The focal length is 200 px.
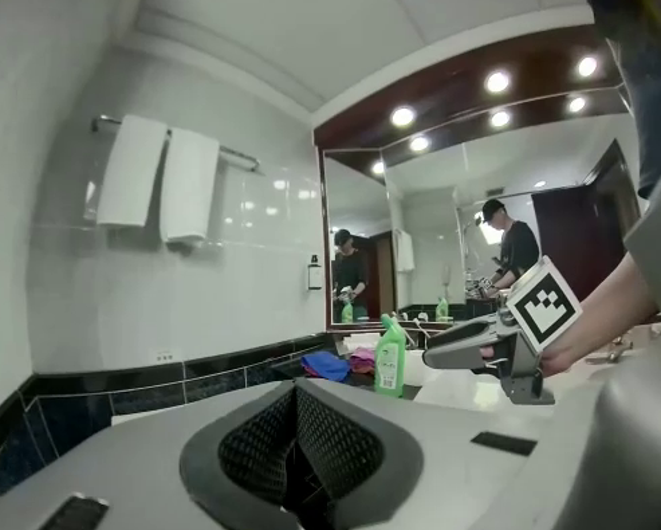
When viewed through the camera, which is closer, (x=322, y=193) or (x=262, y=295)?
(x=262, y=295)

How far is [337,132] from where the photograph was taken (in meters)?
1.056

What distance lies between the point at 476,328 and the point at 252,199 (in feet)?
2.665

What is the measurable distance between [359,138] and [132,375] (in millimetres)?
1490

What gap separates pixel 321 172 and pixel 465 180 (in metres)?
1.872

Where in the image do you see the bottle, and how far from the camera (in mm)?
[389,354], 546 mm

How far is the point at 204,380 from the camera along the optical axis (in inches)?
20.80

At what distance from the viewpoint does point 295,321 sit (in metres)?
0.881

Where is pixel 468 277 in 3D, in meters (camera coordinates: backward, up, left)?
(-2.053, -0.111, -1.498)

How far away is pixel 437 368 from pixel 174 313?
26.04 inches

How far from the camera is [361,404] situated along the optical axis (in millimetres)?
79

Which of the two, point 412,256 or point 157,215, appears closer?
point 157,215

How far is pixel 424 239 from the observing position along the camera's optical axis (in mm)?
2331

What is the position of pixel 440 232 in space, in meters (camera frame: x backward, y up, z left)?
(-2.264, 0.375, -1.269)

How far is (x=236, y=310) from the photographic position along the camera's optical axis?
2.175ft

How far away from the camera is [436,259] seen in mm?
2244

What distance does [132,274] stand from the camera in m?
0.405

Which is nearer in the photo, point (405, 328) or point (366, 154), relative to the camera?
point (405, 328)
